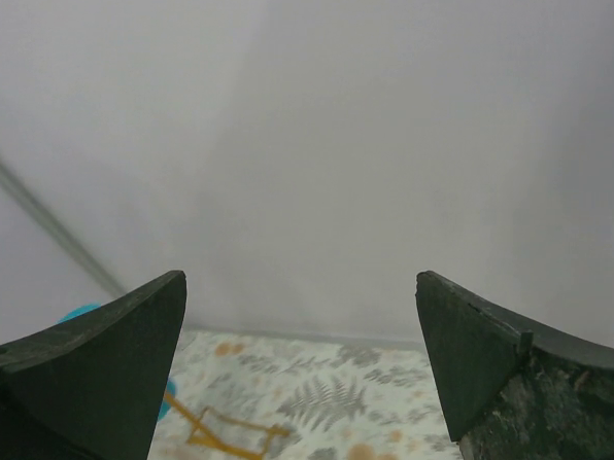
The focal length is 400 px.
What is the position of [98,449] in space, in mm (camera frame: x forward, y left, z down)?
(86, 45, 48)

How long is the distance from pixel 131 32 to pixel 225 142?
16.6 cm

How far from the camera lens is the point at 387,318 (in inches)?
26.06

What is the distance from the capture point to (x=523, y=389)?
0.253 feet

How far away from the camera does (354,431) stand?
1.960 ft

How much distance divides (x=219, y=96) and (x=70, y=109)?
276 millimetres

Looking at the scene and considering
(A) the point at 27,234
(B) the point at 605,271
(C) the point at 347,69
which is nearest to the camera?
(C) the point at 347,69

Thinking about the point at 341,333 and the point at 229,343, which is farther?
the point at 229,343

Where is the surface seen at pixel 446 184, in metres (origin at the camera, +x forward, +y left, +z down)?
(0.454, -0.157, -0.051)

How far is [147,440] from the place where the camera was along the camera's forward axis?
0.113m

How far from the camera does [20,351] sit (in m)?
0.075

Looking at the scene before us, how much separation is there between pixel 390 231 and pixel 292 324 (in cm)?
34.7

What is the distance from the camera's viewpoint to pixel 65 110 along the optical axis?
1.981ft

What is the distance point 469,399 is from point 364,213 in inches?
16.94

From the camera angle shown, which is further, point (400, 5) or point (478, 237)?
point (478, 237)

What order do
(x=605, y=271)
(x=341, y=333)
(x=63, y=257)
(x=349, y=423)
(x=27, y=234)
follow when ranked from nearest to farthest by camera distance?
(x=605, y=271), (x=349, y=423), (x=341, y=333), (x=27, y=234), (x=63, y=257)

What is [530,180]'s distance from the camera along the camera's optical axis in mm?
415

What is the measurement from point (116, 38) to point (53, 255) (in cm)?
56.7

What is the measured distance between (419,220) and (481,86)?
0.588 ft

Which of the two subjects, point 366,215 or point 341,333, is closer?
point 366,215

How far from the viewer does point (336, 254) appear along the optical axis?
1.973 ft

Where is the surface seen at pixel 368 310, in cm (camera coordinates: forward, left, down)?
(66.7, -10.1, 13.2)

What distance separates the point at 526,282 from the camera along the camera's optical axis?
50.6 centimetres
